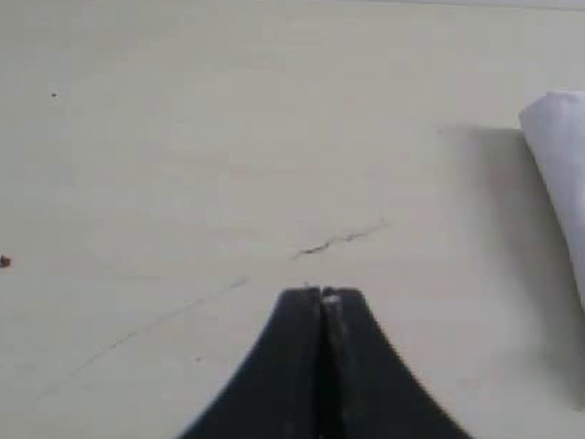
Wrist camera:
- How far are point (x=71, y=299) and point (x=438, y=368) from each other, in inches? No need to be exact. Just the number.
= 7
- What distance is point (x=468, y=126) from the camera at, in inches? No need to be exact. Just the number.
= 19
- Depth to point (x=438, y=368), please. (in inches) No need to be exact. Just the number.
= 13
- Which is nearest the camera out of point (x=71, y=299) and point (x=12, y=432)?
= point (x=12, y=432)
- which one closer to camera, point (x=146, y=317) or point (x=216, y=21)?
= point (x=146, y=317)
